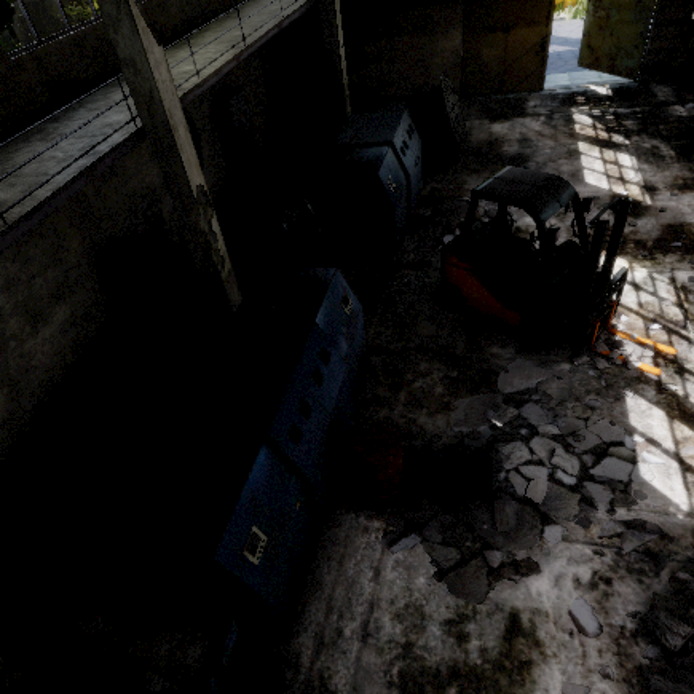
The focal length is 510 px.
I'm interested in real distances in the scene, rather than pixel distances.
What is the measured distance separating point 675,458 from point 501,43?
16.0 meters

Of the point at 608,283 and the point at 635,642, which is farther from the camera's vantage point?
the point at 608,283

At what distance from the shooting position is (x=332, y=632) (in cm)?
568

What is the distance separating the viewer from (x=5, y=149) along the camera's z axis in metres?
7.96

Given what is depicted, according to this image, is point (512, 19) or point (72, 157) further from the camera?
point (512, 19)

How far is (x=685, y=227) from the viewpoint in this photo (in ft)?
37.0

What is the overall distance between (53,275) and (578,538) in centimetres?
952

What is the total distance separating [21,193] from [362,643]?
681cm

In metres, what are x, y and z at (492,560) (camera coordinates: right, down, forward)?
(1.77, 2.65, 6.16)

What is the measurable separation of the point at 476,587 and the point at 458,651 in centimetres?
77

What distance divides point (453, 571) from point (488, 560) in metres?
0.46

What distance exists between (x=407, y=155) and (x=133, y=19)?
23.7 ft

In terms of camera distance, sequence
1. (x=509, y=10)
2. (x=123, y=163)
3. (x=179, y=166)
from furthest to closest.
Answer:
(x=509, y=10), (x=123, y=163), (x=179, y=166)

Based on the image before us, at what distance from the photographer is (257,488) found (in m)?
5.46

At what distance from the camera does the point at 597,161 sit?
14142mm

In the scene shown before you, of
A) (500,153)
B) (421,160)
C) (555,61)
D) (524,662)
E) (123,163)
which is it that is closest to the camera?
(524,662)

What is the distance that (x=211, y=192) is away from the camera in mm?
14747

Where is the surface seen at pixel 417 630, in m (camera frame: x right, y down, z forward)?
(0.80, 3.26, 5.61)

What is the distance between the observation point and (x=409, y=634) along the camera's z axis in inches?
220

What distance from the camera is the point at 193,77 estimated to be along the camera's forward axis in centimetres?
969

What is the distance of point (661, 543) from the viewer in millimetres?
6135

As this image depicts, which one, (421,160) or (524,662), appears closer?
(524,662)

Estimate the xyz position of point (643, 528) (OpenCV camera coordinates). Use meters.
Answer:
(3.62, 2.25, 6.29)
